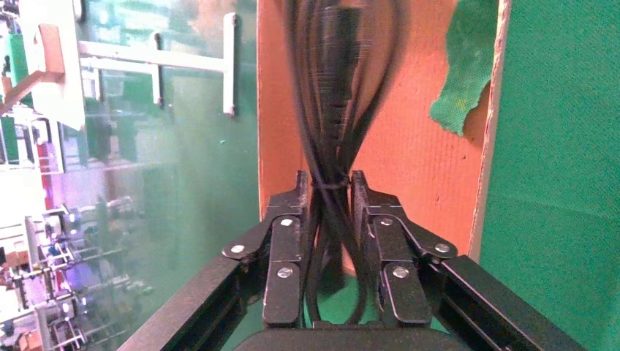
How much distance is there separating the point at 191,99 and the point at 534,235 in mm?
419

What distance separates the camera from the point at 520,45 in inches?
7.49

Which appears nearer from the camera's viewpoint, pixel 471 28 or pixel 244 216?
pixel 471 28

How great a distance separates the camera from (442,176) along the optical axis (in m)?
0.23

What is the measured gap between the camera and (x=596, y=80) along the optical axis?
0.560ft

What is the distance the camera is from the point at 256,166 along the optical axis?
1.235 feet

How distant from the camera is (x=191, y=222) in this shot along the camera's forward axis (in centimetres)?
51.2

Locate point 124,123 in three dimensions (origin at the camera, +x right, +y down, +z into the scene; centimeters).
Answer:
(-36.7, -11.0, 62.4)

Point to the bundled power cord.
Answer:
(340, 87)

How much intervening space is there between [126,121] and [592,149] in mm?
682

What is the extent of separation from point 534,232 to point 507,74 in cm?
10.1

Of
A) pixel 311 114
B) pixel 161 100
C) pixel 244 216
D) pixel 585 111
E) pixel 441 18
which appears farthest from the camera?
pixel 161 100

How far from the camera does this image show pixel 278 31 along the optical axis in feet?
0.98

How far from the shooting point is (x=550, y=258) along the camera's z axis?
0.20 meters

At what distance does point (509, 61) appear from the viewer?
0.20m

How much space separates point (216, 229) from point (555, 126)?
0.41m

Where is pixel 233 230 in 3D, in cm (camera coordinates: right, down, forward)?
(-10.5, 7.0, 43.3)

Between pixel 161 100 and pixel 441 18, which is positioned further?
pixel 161 100
